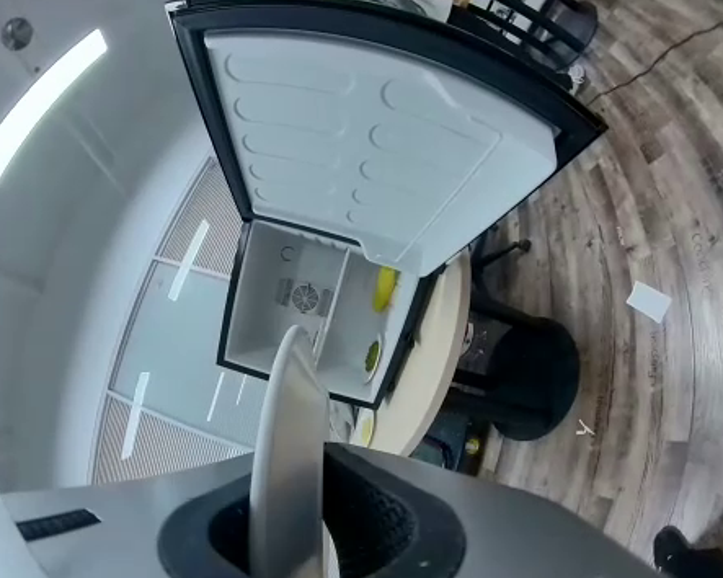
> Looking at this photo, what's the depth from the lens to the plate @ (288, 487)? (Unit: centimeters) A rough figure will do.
approximately 7 centimeters
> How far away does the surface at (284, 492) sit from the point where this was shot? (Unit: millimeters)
approximately 64 millimeters
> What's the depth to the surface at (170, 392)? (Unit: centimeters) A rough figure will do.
approximately 130 centimeters
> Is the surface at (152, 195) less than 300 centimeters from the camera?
yes
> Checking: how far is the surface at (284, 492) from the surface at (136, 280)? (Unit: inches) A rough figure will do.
approximately 89 inches
